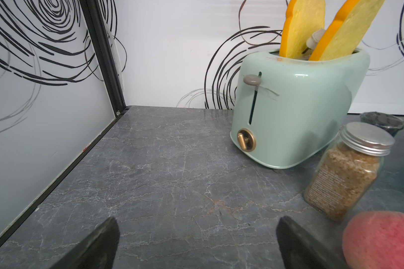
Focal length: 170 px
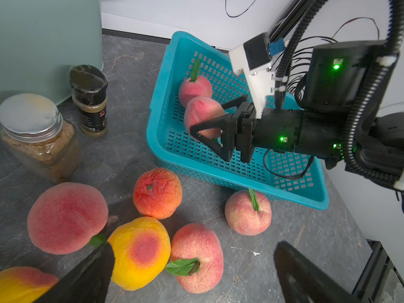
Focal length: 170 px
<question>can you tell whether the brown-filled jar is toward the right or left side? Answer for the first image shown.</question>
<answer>Right.</answer>
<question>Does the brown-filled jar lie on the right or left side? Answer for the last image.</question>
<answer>Left.</answer>
